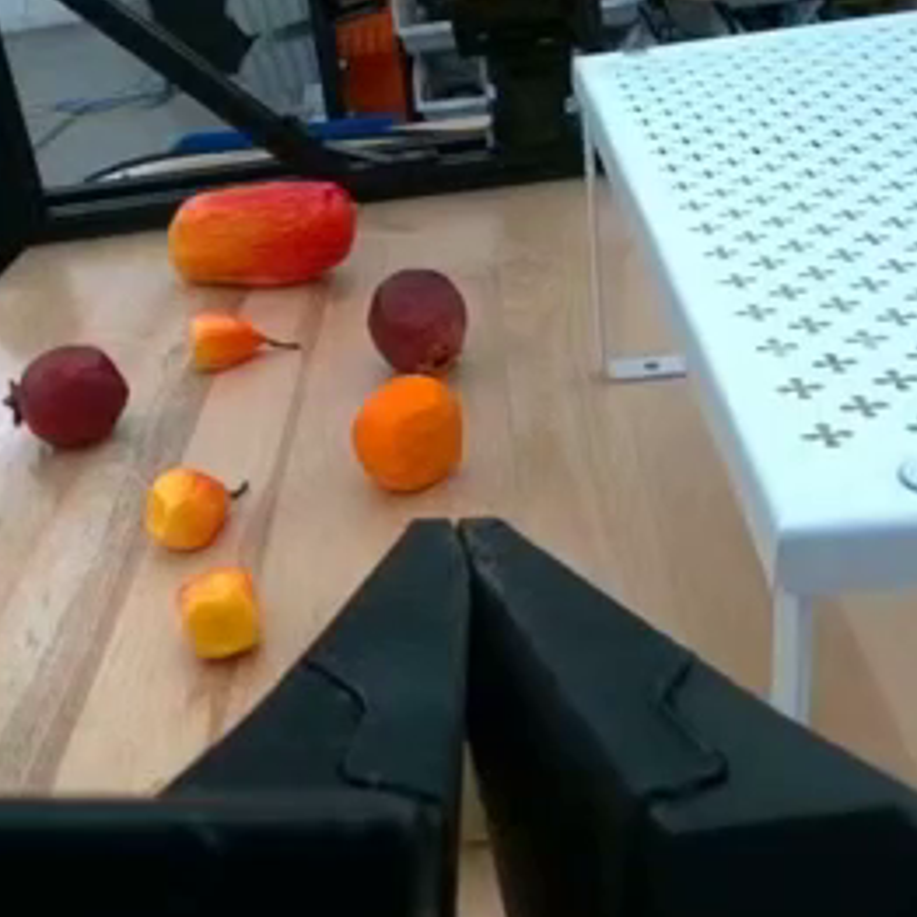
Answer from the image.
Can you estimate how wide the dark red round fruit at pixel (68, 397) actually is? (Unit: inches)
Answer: Roughly 1.7 in.
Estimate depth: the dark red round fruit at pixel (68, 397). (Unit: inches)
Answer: Looks like 19.7 in.
